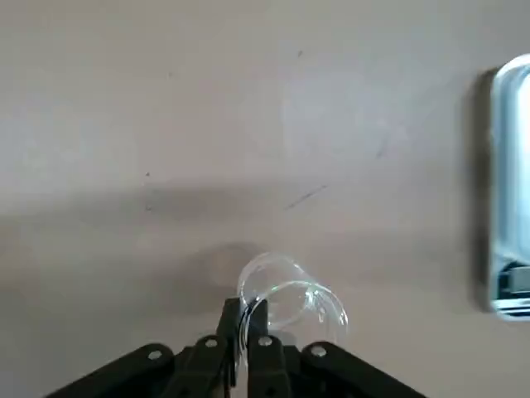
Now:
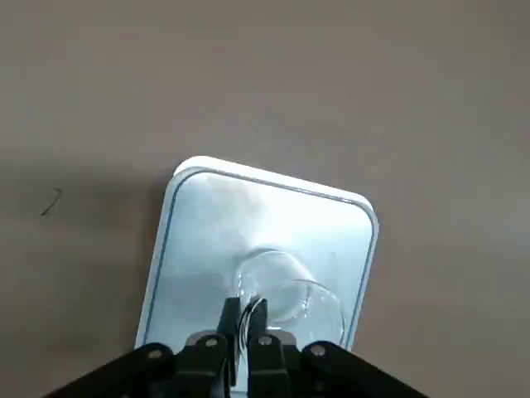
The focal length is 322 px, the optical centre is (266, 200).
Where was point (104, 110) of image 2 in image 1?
[407, 54]
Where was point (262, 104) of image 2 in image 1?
out of view
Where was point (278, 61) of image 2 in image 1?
out of view
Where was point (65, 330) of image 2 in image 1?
[419, 242]
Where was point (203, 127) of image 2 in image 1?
[492, 38]
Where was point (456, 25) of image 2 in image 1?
out of view
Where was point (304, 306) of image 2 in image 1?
out of view
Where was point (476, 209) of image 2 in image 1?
out of view
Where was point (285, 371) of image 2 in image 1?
on the gripper
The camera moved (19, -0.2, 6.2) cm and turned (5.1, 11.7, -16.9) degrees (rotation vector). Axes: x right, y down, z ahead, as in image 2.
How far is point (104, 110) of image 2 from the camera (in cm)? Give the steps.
In image 1: (407, 54)
Lens distortion: small
With the camera's turn undone = (407, 54) rotated by (-5.1, -11.7, 16.9) degrees = (360, 129)
Parallax in x = 360 - 104 = 256 px
Pixels from centre = 360 - 266 = 94 px
Depth = (focal length * move right - pixels from centre * move ahead) / parallax = (322 * 19 - 94 * 6.2) / 256 = (6118 - 582.8) / 256 = 5535.2 / 256 = 21.6 cm
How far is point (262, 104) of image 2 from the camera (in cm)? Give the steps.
In image 1: out of view, so can't triangulate
Depth by eye ≈ 22.9 cm
